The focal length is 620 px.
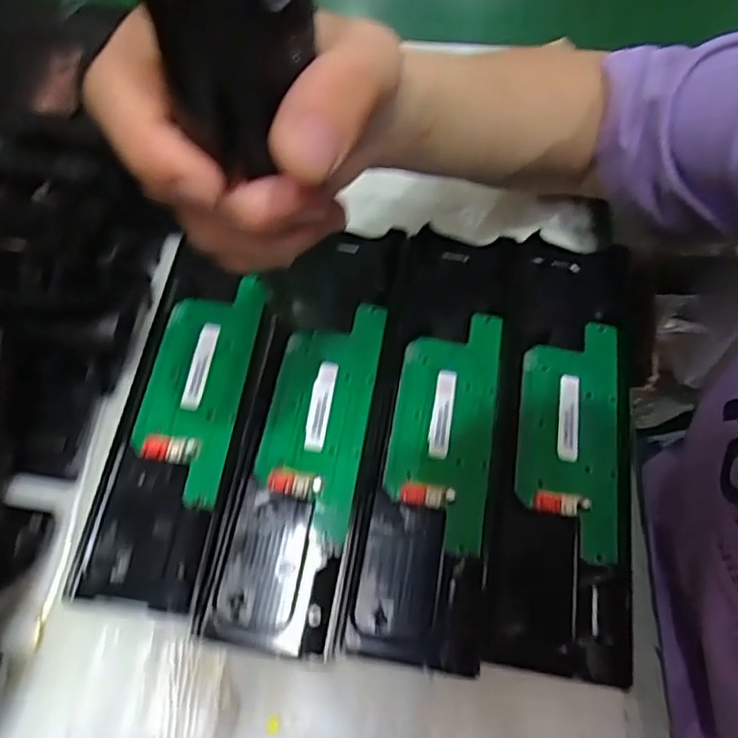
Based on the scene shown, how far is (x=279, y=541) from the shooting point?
324mm

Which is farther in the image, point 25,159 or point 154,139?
point 25,159

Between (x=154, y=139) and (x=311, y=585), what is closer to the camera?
(x=154, y=139)

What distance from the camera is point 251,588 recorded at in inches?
12.46

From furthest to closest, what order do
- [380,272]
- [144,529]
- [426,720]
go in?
1. [380,272]
2. [144,529]
3. [426,720]

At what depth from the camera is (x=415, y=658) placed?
0.976ft

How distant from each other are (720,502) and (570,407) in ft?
0.281

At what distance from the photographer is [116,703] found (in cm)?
29.6

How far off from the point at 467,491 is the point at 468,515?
12mm

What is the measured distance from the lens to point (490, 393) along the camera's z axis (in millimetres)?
348

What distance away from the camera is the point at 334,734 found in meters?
0.291

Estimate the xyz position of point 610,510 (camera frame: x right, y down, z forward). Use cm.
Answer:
(12.5, 7.3, 32.2)

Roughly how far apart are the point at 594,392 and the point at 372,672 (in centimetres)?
18.8

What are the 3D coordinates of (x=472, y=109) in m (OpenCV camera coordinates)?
(0.047, -0.117, 0.277)

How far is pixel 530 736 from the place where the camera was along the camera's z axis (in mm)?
288

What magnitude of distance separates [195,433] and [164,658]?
11.0 cm

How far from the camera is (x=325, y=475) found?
329 millimetres

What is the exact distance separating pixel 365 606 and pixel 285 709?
5.8 cm

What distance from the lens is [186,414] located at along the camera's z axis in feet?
1.131

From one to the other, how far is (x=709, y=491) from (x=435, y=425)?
141mm

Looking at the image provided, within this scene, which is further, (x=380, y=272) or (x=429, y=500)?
(x=380, y=272)

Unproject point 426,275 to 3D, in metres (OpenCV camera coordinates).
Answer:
(0.037, -0.059, 0.393)

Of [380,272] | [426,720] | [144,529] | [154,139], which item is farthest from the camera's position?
[380,272]
